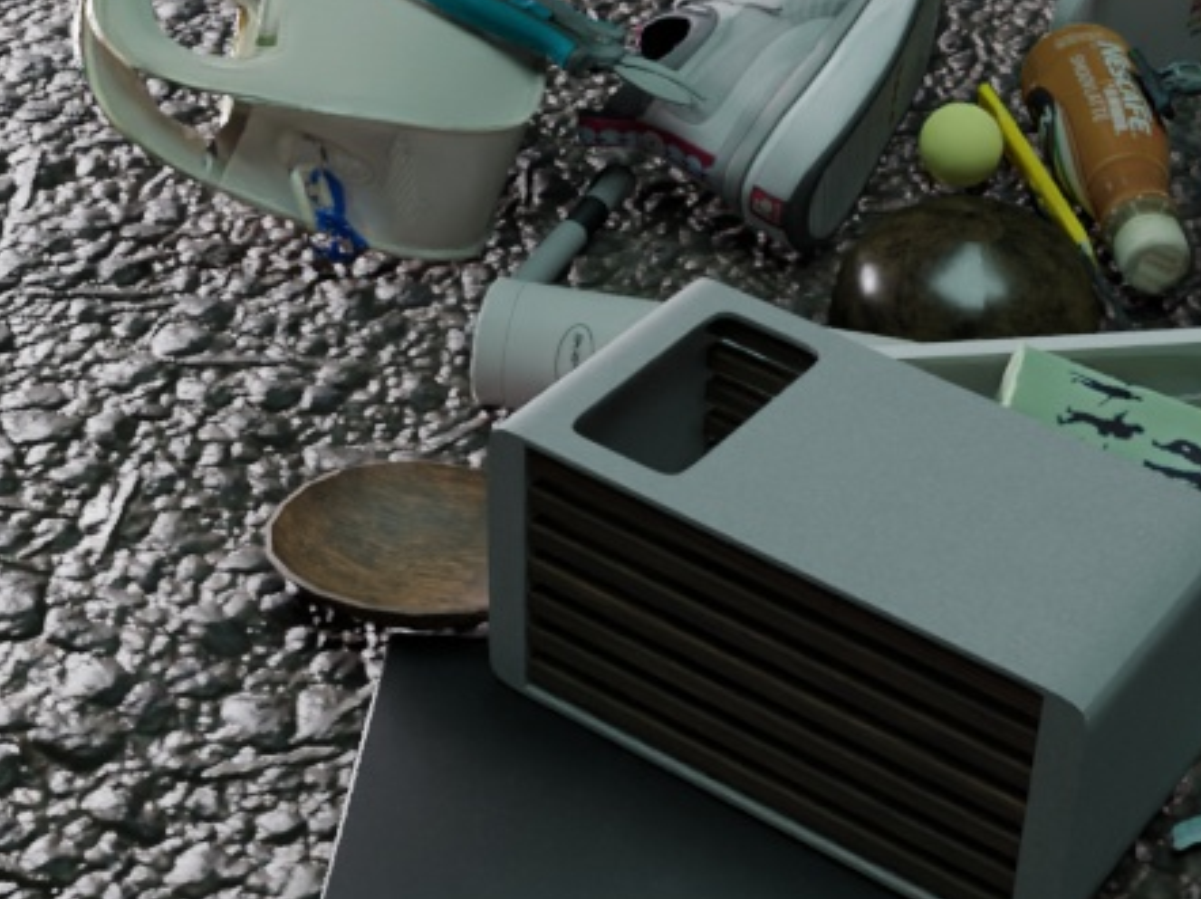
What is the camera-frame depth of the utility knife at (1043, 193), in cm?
116.6
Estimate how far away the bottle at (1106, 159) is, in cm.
117.6
